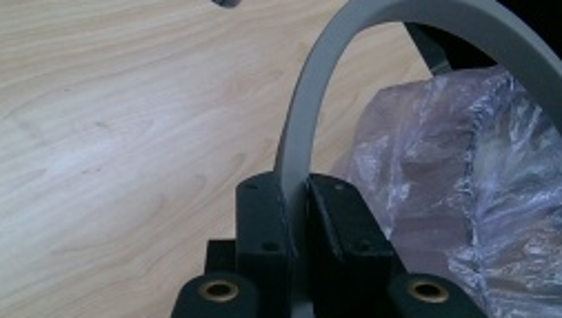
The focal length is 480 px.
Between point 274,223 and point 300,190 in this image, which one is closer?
point 274,223

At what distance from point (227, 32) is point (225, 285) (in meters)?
0.444

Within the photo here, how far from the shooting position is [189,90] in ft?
1.452

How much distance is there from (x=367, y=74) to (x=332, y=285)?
53.0 cm

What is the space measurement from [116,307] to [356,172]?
23.0cm

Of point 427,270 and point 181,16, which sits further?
point 181,16

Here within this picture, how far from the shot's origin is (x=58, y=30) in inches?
15.37

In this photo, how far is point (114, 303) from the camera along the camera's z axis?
1.131 feet

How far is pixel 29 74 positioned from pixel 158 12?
5.39 inches

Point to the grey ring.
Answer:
(558,78)

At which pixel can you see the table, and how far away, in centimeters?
(3, 145), 33.8 centimeters

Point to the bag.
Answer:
(492,212)

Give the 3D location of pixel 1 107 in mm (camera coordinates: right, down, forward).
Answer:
(-207, -38, 346)

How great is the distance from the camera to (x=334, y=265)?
0.078 meters

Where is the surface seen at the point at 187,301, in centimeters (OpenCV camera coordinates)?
(-1.4, 2.0, 6.8)

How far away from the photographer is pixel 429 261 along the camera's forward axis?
18.7 cm

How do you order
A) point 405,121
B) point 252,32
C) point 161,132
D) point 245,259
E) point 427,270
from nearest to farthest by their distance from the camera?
point 245,259 → point 427,270 → point 405,121 → point 161,132 → point 252,32

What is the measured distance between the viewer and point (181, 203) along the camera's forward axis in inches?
15.76

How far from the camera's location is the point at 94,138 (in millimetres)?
377

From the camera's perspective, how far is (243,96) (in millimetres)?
473
